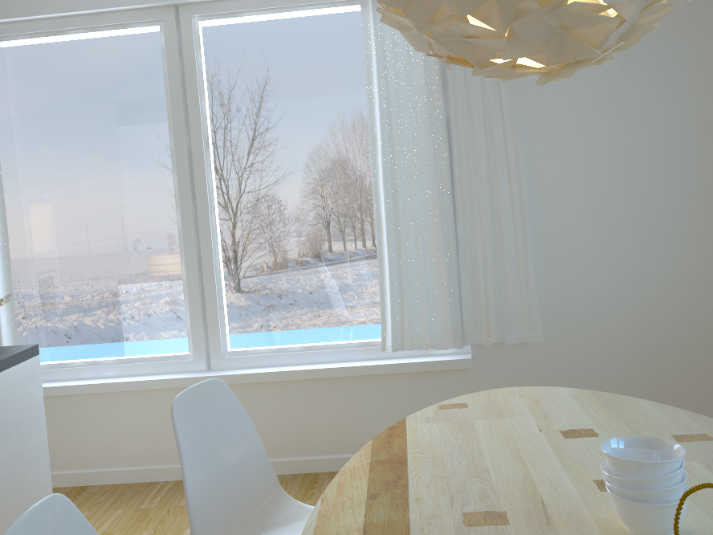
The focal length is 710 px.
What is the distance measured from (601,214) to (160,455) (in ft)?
8.45

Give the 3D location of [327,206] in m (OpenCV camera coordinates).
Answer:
(-0.15, -0.32, 3.69)

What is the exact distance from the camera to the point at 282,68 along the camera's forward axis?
3621 mm

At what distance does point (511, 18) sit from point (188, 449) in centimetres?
144

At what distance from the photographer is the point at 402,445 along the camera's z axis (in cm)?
196

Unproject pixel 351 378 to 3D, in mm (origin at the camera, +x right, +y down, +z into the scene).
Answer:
(-27, 565, 3686)

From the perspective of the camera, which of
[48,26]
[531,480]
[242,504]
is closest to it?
[531,480]

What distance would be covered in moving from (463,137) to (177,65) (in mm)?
1526

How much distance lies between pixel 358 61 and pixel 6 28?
187cm

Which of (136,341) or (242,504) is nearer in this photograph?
(242,504)

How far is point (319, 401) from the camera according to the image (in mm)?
3706

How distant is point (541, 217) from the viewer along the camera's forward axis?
3.54 m

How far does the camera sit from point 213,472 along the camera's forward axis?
6.79ft

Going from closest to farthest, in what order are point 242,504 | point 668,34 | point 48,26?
point 242,504
point 668,34
point 48,26

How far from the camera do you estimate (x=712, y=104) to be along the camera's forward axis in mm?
3428

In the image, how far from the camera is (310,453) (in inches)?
147

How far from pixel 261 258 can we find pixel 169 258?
0.49 meters

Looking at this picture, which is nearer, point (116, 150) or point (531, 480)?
point (531, 480)

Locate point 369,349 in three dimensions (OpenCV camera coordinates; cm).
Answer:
(7, 42, 372)

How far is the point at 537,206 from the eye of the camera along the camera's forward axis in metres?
3.53

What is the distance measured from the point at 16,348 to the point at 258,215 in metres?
1.42

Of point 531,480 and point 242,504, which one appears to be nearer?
point 531,480

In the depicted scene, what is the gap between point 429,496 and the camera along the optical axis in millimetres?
1637
